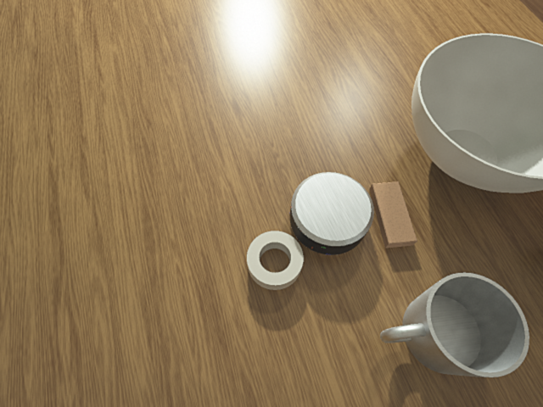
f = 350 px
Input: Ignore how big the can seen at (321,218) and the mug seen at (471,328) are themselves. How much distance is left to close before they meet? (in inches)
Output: 2.9
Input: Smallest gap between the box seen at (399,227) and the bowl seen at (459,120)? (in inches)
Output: 1.6
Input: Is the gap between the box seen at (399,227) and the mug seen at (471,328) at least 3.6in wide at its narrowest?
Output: nope
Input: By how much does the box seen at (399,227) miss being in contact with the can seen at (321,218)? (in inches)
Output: 0.5
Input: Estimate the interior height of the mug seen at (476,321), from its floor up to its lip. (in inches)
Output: 2.3
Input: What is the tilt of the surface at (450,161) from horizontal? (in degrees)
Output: 76
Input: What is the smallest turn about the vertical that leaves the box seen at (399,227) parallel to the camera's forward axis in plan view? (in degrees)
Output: 7
